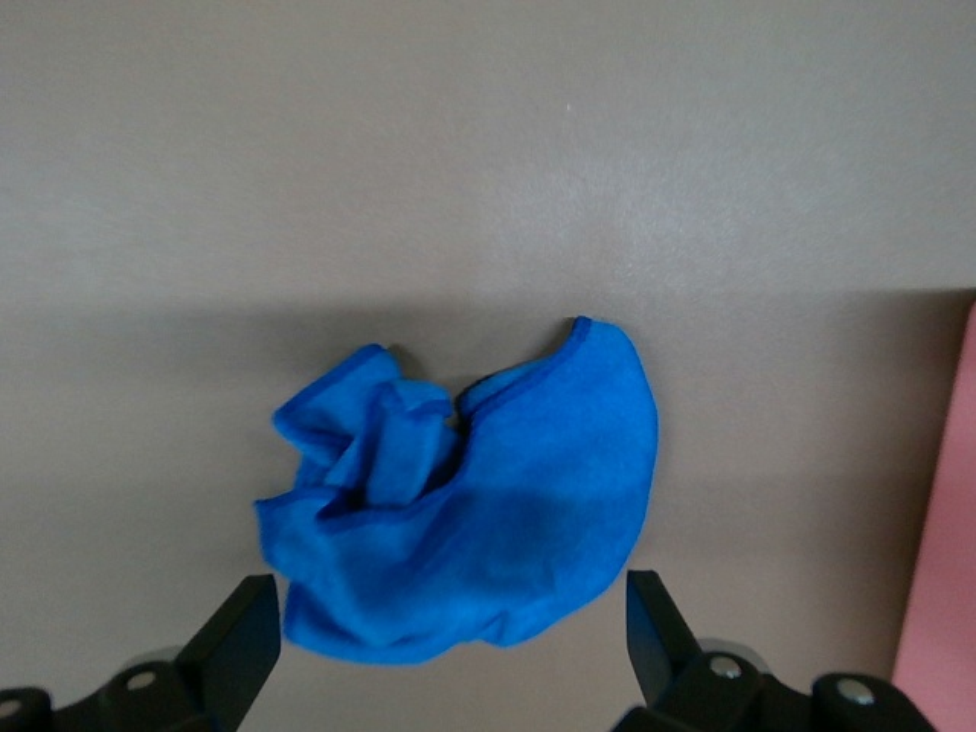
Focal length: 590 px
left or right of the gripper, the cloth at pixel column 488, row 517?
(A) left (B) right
B
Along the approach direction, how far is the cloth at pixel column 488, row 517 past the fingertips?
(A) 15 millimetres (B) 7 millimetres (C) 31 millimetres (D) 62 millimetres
D
